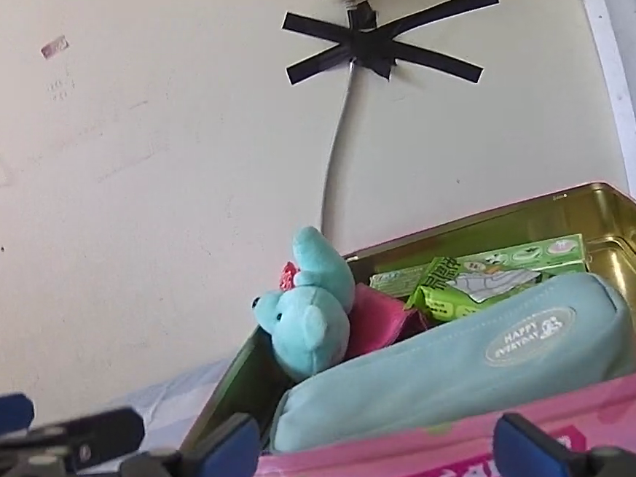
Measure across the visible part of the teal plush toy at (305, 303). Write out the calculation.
Actual size: about 7.9 cm
Opposite edges: (261, 326), (353, 279)
Apparent size = sqrt((353 - 261)^2 + (326 - 279)^2) = 103 px
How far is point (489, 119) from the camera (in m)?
0.540
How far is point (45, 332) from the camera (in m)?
0.538
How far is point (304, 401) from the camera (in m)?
0.324
